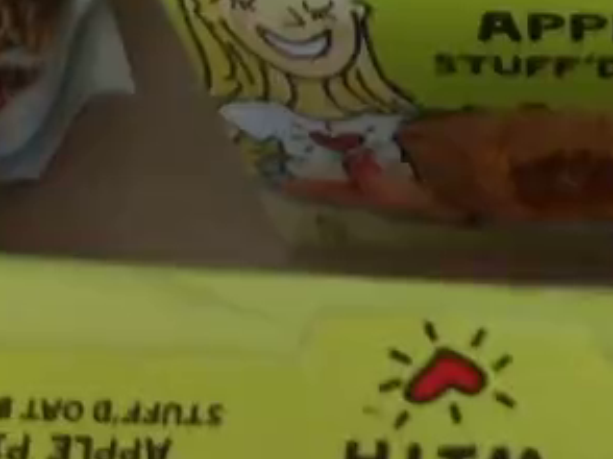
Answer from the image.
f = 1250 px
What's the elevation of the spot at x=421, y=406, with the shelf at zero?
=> approx. 15.2 cm
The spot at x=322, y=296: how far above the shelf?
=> approx. 15.1 cm
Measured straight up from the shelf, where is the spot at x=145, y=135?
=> approx. 0.0 cm
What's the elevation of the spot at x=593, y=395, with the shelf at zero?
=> approx. 15.2 cm
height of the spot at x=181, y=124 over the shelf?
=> approx. 0.0 cm
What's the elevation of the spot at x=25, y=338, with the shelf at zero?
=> approx. 15.1 cm
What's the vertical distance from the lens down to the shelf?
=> approx. 31.0 cm
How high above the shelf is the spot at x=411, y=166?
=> approx. 5.2 cm
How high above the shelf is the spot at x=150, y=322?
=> approx. 15.1 cm
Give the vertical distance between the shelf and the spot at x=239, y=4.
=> approx. 10.7 cm
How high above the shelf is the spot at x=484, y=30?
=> approx. 10.2 cm
